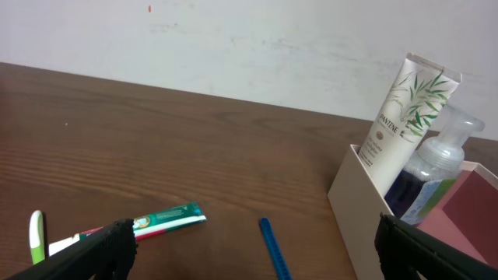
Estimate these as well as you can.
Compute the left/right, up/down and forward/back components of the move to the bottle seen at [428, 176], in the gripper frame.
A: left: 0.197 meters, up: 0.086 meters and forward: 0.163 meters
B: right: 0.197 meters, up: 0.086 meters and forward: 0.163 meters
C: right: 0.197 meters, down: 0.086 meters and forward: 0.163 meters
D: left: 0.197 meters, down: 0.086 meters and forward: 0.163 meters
C
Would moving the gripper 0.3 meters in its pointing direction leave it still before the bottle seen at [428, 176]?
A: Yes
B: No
B
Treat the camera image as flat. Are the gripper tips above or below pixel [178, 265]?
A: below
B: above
B
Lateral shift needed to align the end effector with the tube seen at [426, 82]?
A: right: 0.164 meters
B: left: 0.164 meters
A
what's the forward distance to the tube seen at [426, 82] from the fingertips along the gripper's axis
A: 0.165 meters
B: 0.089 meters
A
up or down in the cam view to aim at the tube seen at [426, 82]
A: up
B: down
A
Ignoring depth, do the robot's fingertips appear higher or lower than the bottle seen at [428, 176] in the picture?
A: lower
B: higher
A
